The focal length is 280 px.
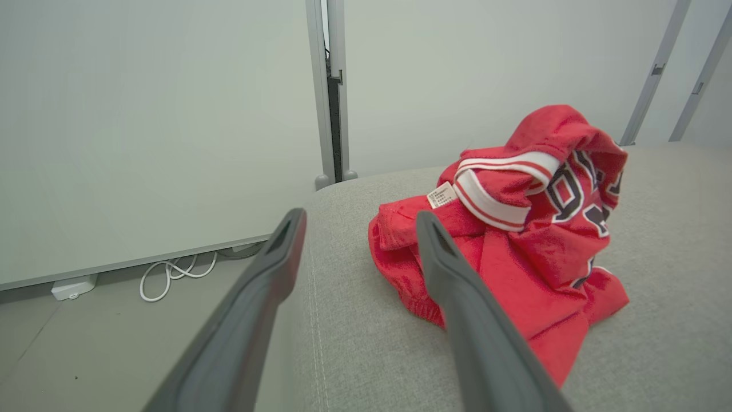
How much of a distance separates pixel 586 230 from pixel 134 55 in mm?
744

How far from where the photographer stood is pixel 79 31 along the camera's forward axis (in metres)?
0.471

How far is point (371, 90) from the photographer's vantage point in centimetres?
67.5

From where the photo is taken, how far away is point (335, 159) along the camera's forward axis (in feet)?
2.497

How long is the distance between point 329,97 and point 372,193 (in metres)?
0.348

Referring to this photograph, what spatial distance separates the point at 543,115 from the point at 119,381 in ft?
2.693

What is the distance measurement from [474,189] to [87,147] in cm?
76.4

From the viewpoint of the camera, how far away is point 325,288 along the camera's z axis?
293mm

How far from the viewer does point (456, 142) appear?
81.6cm

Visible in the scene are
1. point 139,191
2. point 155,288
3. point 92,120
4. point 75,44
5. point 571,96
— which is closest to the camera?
point 75,44

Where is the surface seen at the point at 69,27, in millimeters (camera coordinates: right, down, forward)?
(-528, -319, 462)

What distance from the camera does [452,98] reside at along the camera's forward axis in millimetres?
736

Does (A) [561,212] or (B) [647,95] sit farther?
(B) [647,95]

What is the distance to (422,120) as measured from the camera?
2.462 ft

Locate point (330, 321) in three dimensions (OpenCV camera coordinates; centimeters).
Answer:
(-3.0, 10.9, 25.7)

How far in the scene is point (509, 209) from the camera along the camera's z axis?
193 mm

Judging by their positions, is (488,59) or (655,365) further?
(488,59)

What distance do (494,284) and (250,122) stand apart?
61.7 centimetres

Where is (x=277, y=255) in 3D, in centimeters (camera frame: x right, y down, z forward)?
(-2.6, 1.6, 8.4)

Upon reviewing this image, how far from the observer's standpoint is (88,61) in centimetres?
49.7

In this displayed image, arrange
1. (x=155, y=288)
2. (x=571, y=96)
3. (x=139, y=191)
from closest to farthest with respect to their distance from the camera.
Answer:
(x=139, y=191), (x=155, y=288), (x=571, y=96)

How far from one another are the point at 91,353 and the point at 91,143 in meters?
0.459

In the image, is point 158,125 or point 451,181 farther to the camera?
point 158,125
